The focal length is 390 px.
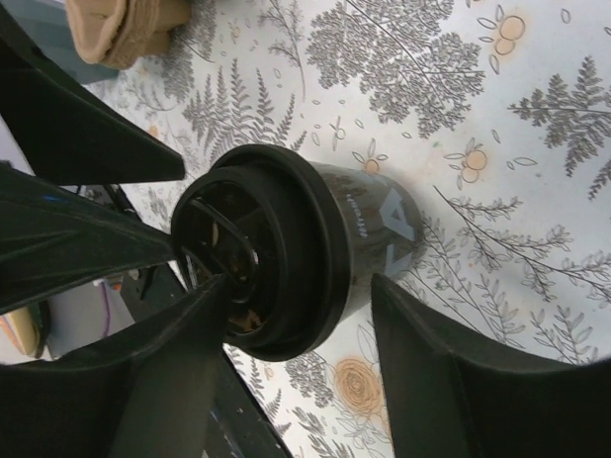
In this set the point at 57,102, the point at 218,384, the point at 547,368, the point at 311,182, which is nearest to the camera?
the point at 547,368

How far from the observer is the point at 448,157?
0.665ft

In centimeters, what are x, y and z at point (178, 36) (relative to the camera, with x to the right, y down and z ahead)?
(-11.7, -17.8, 35.6)

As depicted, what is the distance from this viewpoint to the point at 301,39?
25.9 cm

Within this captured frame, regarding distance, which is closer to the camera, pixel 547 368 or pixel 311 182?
pixel 547 368

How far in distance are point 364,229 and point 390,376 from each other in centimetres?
5.9

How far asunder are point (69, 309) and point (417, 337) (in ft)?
2.515

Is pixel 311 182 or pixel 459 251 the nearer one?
pixel 311 182

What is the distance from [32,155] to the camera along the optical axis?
0.189 meters

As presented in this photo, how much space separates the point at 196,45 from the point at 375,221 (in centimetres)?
26.6

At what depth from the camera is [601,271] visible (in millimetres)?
164

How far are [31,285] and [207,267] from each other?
0.224 ft

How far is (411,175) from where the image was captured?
21.7cm

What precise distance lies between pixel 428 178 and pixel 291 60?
0.130 meters

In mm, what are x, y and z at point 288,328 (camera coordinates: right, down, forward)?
(-6, 36, 140)

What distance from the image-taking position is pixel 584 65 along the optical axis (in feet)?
0.525

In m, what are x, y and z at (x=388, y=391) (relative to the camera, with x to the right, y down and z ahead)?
(0.025, 0.050, 0.119)

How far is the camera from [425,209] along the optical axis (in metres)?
0.214

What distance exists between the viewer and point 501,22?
0.178 metres

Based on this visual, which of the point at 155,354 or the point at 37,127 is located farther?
the point at 37,127

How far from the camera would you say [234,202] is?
151 millimetres

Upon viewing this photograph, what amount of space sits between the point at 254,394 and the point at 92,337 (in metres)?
0.418

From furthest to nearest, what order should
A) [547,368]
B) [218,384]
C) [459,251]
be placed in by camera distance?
[218,384] > [459,251] > [547,368]
